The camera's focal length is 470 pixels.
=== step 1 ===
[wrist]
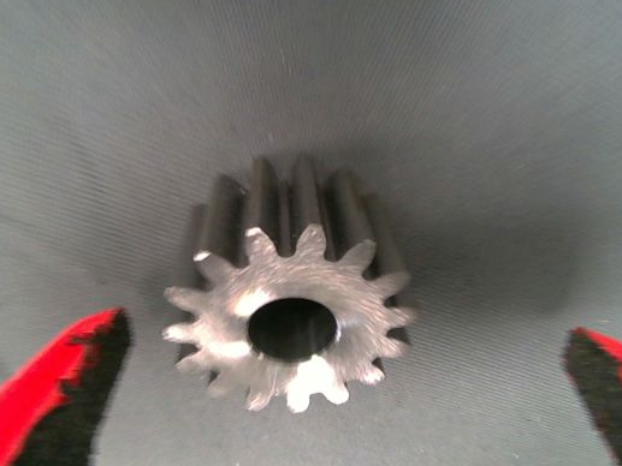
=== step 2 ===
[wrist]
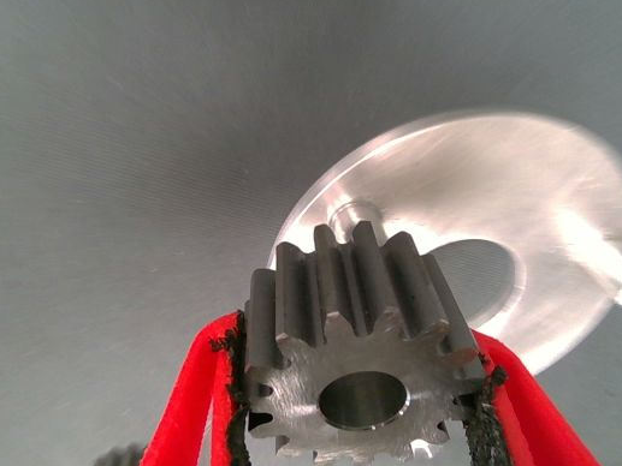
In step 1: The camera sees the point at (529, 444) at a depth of 14.6cm.
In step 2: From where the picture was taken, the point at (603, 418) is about 24.8cm away.
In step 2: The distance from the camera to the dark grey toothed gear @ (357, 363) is 7.4cm.
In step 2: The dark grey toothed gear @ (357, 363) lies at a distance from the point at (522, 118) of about 9.6cm.
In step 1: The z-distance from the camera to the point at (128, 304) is 10.4cm.
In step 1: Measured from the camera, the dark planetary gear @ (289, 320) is 8.5cm away.
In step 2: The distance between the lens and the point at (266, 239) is 15.1cm.
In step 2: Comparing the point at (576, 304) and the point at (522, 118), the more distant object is the point at (576, 304).
